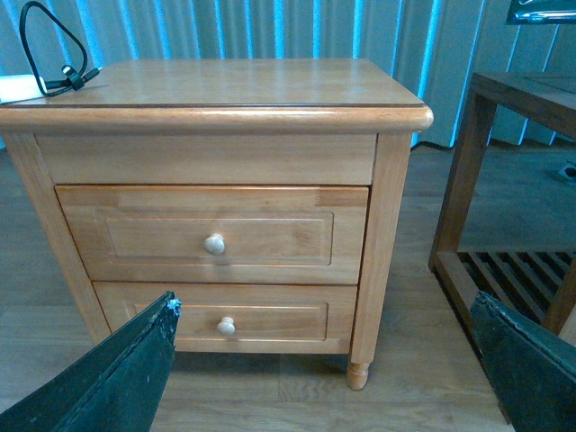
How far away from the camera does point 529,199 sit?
1.266 meters

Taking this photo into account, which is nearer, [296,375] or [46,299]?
[296,375]

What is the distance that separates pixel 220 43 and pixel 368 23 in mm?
585

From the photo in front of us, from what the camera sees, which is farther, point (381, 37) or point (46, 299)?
point (381, 37)

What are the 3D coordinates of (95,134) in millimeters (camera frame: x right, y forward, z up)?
(-208, 384, 93)

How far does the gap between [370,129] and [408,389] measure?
1.613ft

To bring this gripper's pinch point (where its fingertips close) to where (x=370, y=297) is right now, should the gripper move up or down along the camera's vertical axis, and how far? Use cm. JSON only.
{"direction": "down", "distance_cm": 8.6}

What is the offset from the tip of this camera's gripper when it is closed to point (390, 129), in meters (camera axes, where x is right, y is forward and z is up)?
(0.096, 0.265, 0.116)

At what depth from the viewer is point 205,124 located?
364 millimetres

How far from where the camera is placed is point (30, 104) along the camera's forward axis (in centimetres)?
37.1

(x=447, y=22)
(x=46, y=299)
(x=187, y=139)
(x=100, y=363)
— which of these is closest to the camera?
(x=100, y=363)

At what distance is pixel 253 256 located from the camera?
18.49 inches

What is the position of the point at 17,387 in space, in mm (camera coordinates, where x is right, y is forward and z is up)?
(-499, 655, -308)

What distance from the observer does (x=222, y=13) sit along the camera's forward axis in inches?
53.90

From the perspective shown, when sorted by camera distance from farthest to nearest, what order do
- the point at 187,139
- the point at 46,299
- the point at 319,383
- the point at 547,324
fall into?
1. the point at 46,299
2. the point at 319,383
3. the point at 547,324
4. the point at 187,139

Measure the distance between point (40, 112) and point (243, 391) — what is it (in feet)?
1.719

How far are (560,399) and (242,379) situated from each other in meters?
0.653

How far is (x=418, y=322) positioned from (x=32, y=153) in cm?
73.5

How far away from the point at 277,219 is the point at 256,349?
0.251 meters

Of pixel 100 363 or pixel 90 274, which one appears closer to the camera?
pixel 100 363

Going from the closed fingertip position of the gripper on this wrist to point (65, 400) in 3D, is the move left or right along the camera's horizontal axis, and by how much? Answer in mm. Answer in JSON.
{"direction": "left", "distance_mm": 45}

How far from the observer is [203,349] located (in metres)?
0.577

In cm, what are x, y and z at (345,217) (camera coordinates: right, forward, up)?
(6.9, 43.4, 0.4)

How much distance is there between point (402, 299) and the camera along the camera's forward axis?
32.55 inches

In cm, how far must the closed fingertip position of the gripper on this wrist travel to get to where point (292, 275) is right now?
38.8

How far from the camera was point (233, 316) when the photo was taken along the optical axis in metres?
0.531

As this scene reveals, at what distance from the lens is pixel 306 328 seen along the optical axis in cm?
54.3
